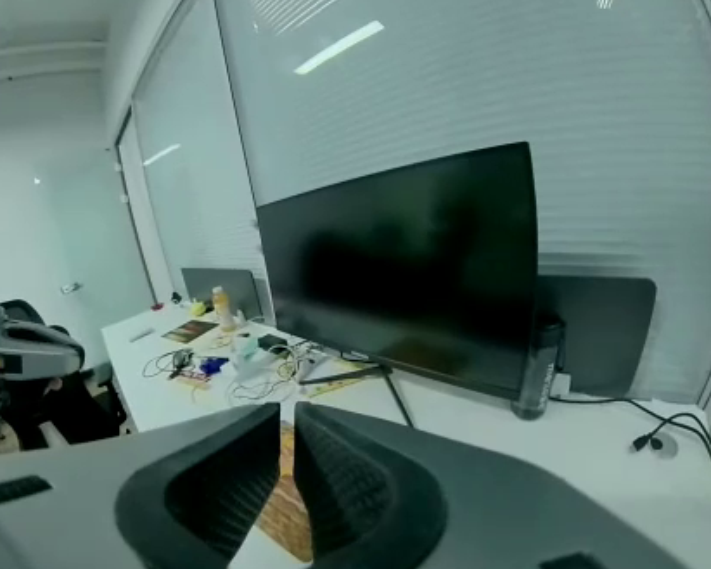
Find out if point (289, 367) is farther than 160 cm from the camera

No

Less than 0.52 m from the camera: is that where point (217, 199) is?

No

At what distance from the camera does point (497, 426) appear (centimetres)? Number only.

45

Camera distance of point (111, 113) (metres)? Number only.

1.50

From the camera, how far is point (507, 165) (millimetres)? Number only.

310

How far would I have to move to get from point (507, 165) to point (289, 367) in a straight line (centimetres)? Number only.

67

